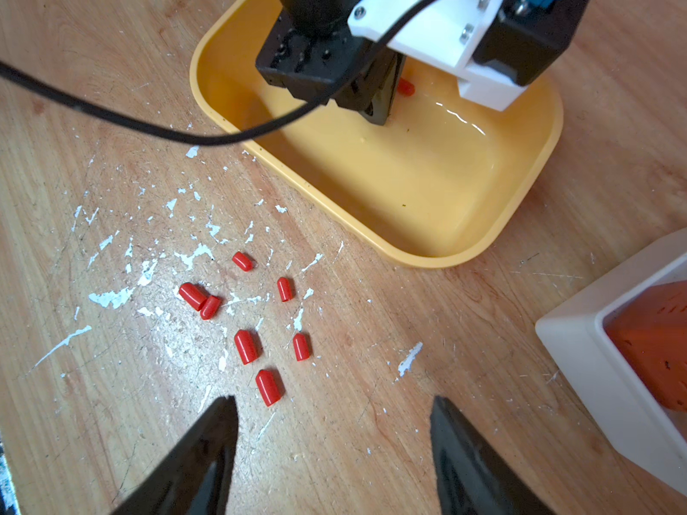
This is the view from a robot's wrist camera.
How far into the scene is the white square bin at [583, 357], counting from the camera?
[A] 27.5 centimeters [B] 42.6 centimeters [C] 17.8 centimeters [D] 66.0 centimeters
[C] 17.8 centimeters
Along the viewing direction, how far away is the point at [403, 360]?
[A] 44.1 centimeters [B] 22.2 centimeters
[B] 22.2 centimeters
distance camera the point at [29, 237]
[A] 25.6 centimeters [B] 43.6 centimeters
[A] 25.6 centimeters
